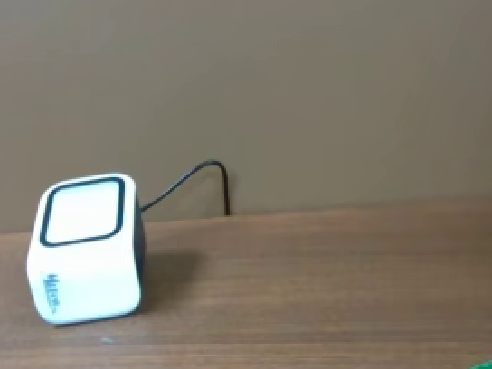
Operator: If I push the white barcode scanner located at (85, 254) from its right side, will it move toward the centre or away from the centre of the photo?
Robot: away from the centre
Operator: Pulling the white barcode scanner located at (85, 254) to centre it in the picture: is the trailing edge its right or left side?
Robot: left
